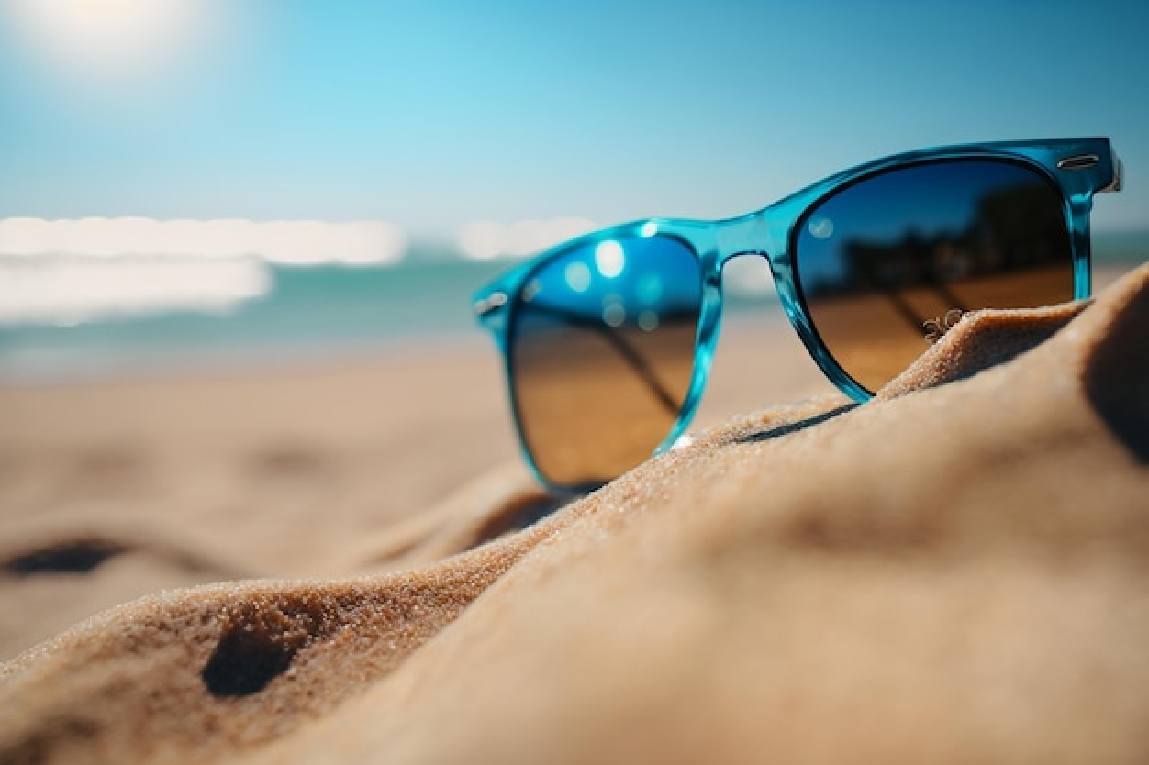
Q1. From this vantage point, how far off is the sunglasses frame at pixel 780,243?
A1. roughly 22.5 centimetres

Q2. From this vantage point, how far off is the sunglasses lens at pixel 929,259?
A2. roughly 21.6 centimetres

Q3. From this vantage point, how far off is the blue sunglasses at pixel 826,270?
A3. roughly 22.5 centimetres

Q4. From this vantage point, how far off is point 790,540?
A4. roughly 12.4 centimetres

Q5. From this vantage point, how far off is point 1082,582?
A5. roughly 11.5 centimetres

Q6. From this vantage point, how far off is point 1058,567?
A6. roughly 11.6 centimetres

